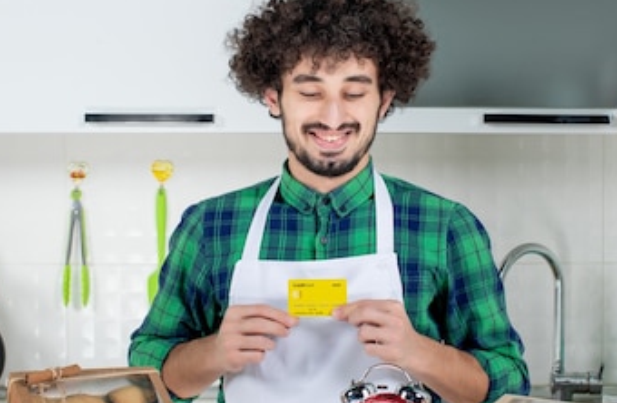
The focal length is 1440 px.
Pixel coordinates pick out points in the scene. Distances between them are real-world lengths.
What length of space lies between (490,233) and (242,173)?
0.55 meters

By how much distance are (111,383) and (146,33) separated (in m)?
1.19

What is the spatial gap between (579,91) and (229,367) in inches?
44.1

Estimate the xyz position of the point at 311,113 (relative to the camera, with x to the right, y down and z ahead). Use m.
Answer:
(0.00, -0.12, 2.03)

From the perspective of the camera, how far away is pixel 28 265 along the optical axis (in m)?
3.13

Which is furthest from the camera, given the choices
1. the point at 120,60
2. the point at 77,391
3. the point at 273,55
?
the point at 120,60

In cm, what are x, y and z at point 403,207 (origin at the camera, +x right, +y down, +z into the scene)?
(14, 1, 216)

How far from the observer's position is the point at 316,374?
7.03 feet

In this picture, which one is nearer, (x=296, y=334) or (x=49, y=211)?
(x=296, y=334)

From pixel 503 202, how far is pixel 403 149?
0.24 metres

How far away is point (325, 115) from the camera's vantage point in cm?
203

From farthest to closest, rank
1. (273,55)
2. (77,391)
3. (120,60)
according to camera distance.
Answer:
1. (120,60)
2. (273,55)
3. (77,391)

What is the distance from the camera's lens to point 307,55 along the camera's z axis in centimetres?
205

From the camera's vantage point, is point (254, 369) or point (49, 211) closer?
point (254, 369)

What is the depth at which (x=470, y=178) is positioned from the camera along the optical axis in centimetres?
311

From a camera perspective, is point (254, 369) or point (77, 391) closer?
point (77, 391)

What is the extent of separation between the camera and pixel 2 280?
313 cm

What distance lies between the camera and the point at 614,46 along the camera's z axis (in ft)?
9.04

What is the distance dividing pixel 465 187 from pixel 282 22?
43.7 inches

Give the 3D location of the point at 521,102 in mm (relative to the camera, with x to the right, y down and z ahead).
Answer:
(408, -189, 2747)

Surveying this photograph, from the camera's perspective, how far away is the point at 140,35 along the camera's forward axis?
270cm

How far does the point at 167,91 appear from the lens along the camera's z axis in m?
2.70

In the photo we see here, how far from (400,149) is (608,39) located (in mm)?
551
